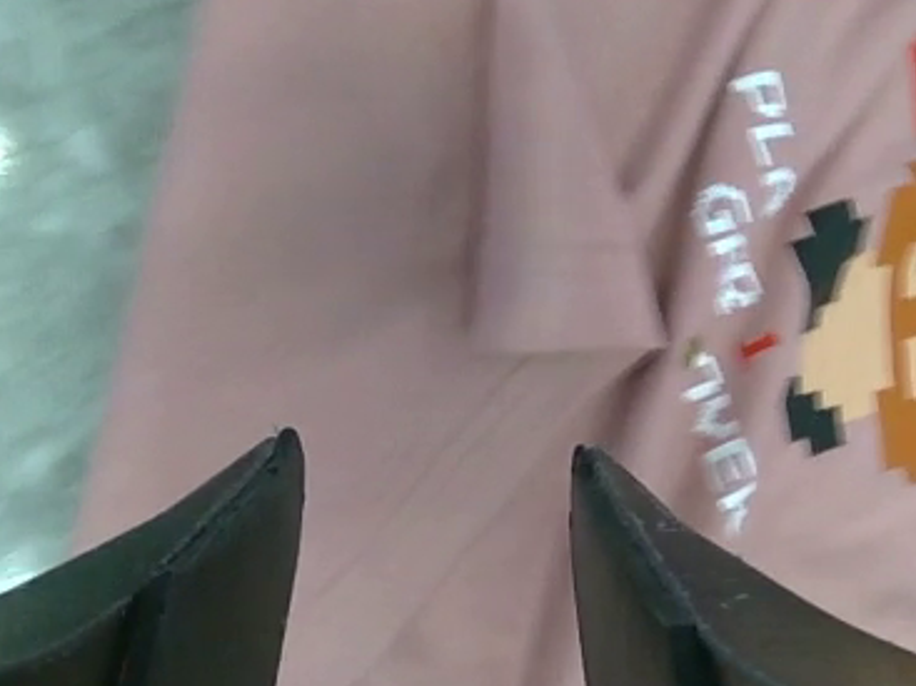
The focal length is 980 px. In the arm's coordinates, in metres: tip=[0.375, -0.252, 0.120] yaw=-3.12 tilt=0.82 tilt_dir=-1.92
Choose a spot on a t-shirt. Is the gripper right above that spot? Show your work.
T-shirt: at (762, 118)
Where the gripper would land: (305, 368)
Offset right in the picture ≈ 0.122 m
Offset up in the picture ≈ 0.065 m
Picture right, in the arm's axes = (cos(yaw), sin(yaw)) = (cos(-3.12), sin(-3.12)) = (-1.000, -0.022)
Picture up, in the arm's axes = (-sin(yaw), cos(yaw)) = (0.022, -1.000)
Move = offset right · picture right + offset up · picture up = 0.122 · (-1.000, -0.022) + 0.065 · (0.022, -1.000) = (-0.121, -0.068) m
Target = tip + move = (0.375, -0.252) + (-0.121, -0.068) = (0.254, -0.320) m
Length of the move = √((-0.121)² + (-0.068)²) = 0.139 m
Lined up (within 0.02 m)? 0.139 ≥ 0.02, so no
